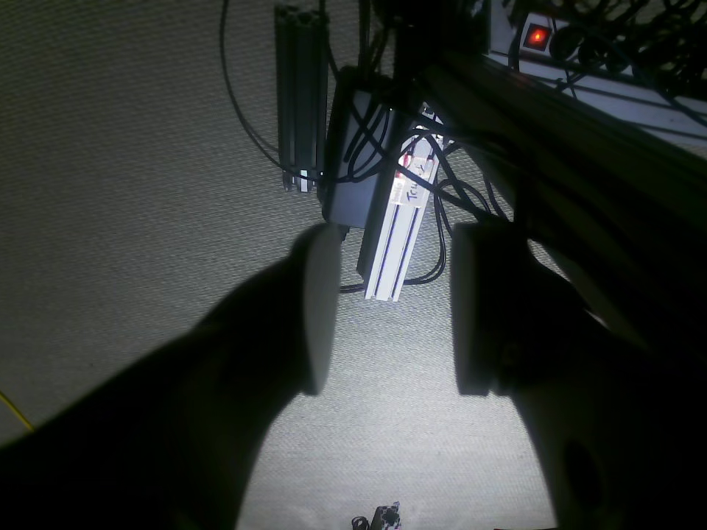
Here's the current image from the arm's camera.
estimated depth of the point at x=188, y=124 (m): 0.592
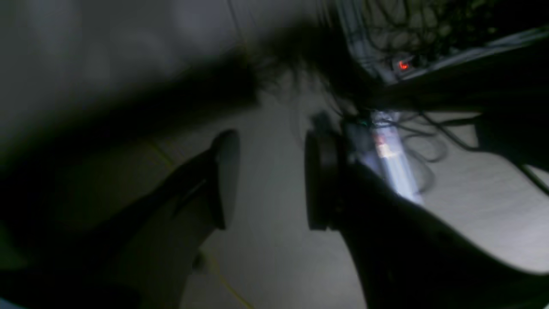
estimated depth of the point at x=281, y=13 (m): 0.120
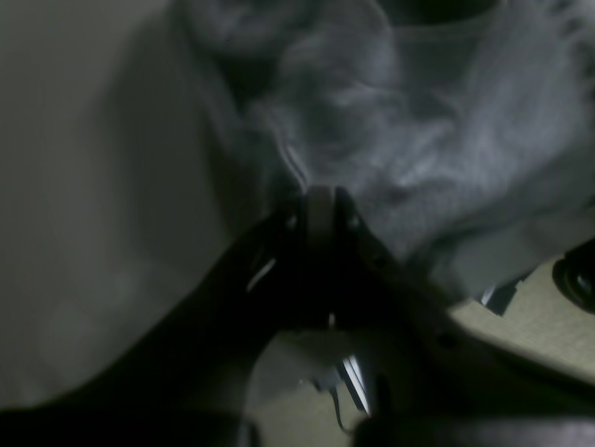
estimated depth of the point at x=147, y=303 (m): 0.173
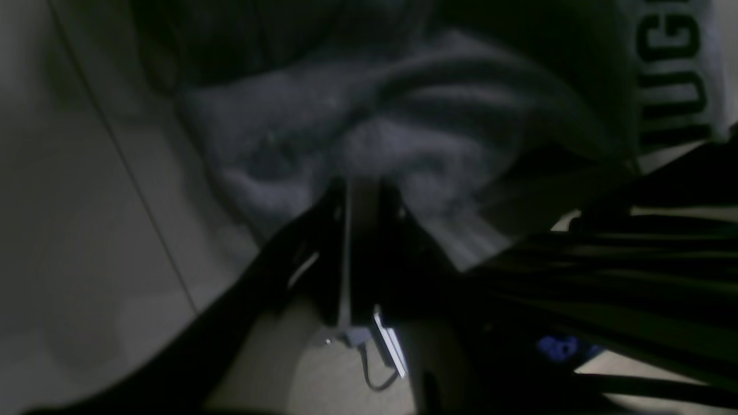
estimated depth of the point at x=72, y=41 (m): 0.130
